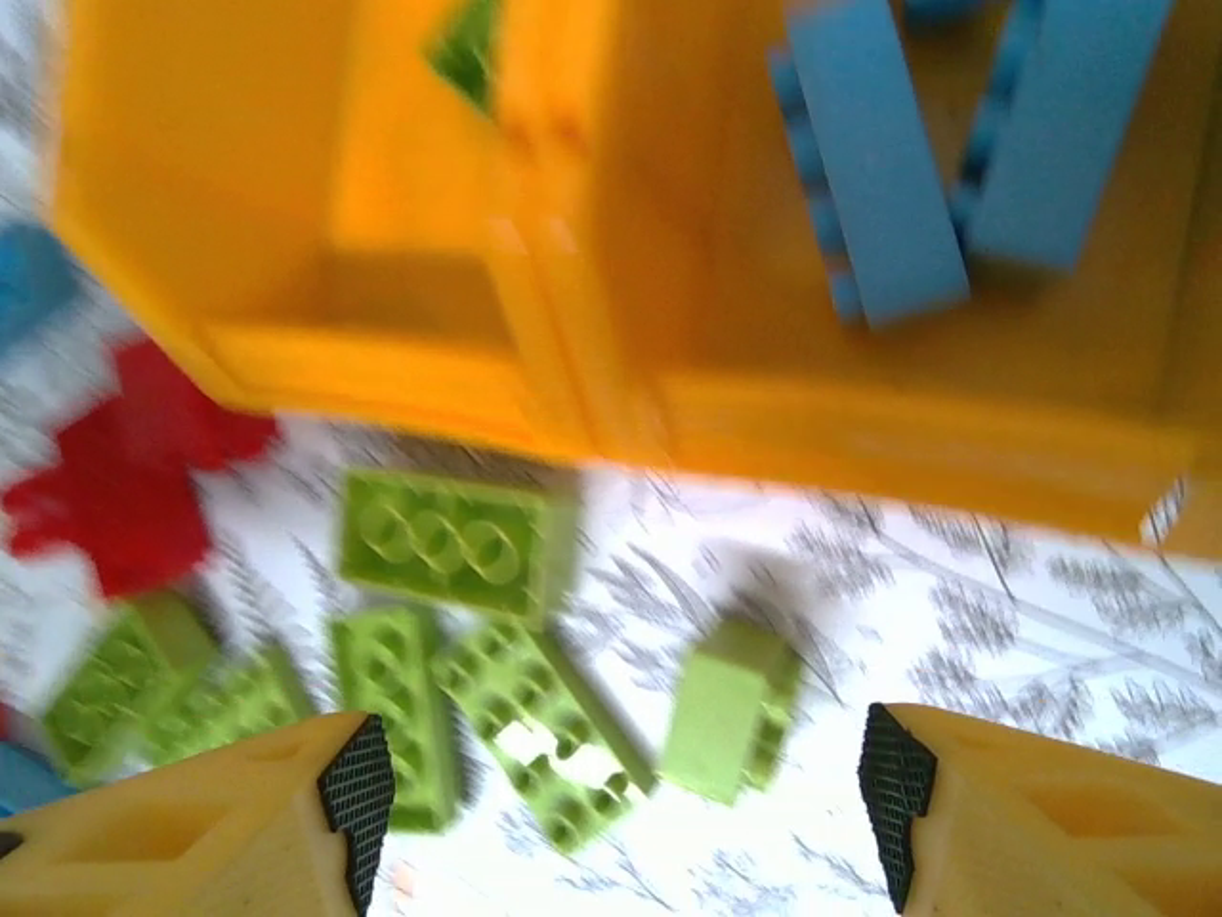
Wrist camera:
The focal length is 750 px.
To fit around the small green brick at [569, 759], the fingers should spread 1.3 inches.
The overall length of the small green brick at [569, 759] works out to 2.3 inches.
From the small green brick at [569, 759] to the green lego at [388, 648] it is 2.4 inches.
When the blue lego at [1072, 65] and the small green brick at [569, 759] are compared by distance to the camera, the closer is the blue lego.
